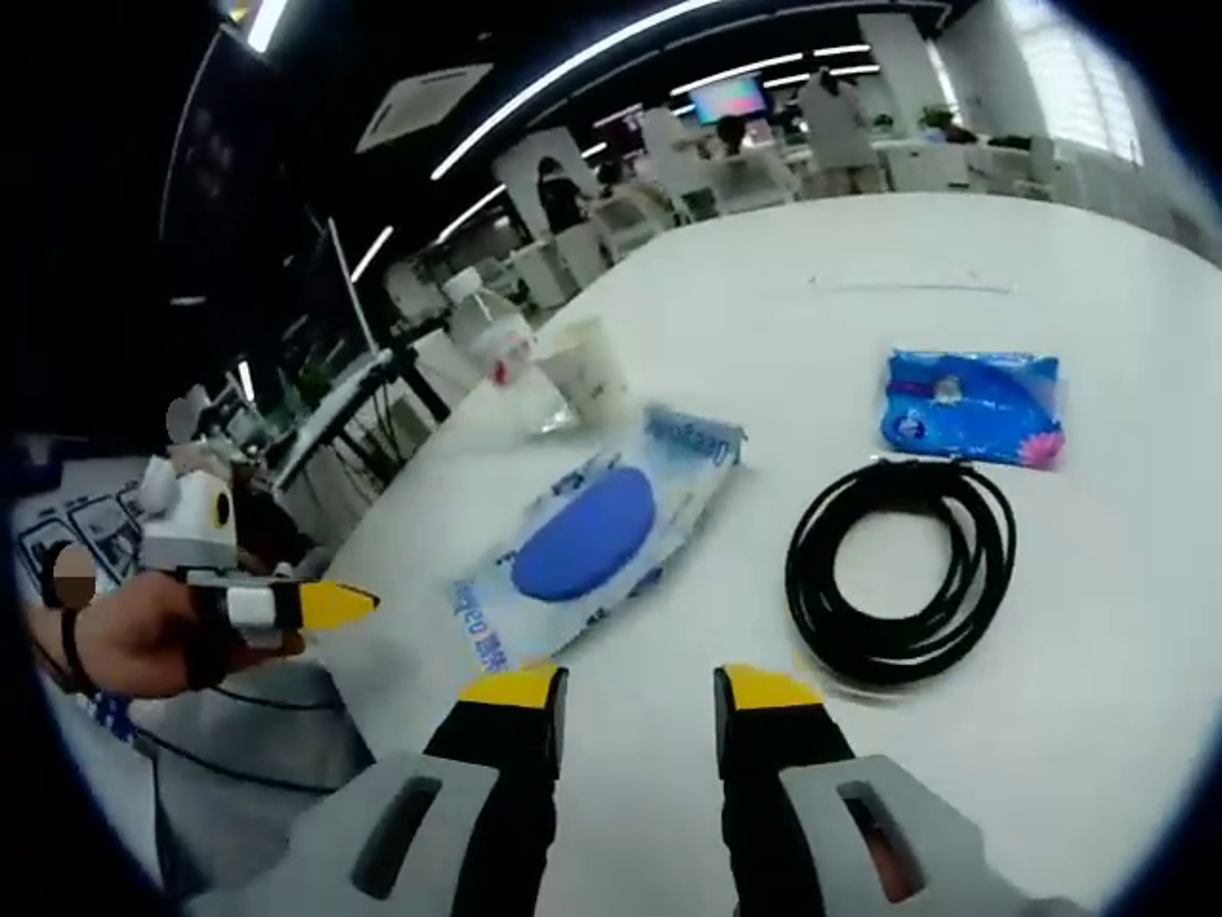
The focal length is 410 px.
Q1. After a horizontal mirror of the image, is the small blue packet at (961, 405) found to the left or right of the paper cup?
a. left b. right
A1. a

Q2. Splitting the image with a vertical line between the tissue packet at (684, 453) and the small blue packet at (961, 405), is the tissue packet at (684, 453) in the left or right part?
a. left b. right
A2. a

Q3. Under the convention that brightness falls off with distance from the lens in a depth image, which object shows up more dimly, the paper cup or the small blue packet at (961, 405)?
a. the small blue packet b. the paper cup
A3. b

